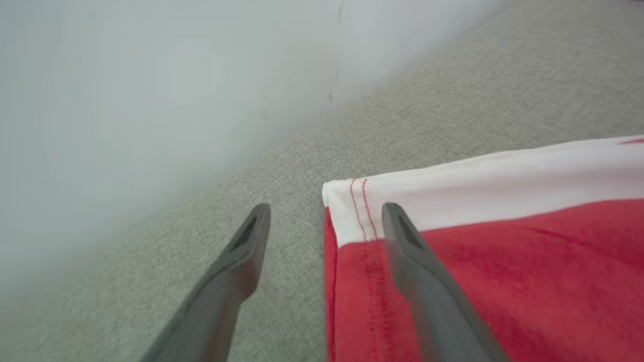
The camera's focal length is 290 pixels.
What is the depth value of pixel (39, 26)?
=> Close to 6.2 inches.
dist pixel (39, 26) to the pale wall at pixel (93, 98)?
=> That's roughly 2.0 inches.
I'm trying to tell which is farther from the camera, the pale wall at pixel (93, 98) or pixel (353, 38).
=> Pixel (353, 38) is further away.
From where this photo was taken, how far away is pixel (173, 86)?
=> 8.7 inches from the camera.
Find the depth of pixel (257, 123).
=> The camera is 11.3 inches from pixel (257, 123).
